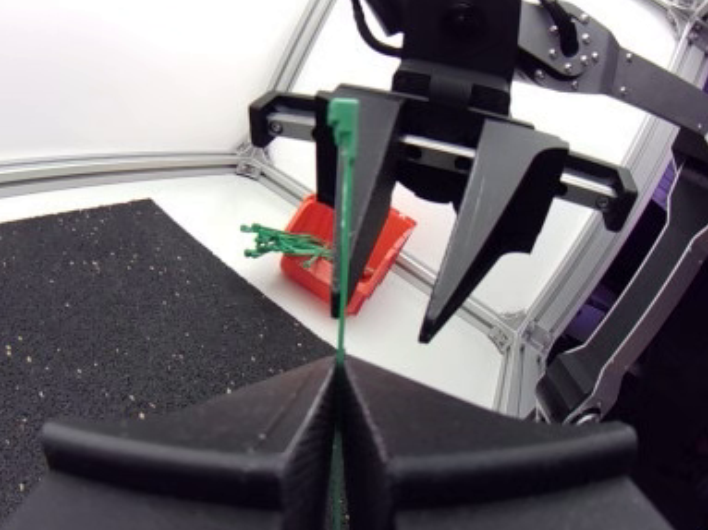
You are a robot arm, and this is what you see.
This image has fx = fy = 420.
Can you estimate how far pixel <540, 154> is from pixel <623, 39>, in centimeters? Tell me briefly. As the crow flies, pixel <623, 39> to pixel <540, 154> is 75.6 centimeters.
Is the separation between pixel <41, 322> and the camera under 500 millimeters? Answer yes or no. yes
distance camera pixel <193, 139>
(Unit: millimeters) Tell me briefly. From the lens, pixel <193, 139> is about 773 millimeters away.
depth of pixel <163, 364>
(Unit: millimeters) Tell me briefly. Measured from the camera, pixel <163, 364> is 351 millimeters away.
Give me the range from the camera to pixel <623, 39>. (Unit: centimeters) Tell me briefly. The distance between the lens and pixel <623, 39> is 58.8 centimeters.
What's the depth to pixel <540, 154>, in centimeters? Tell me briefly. Pixel <540, 154> has a depth from the camera of 12.3 centimeters.
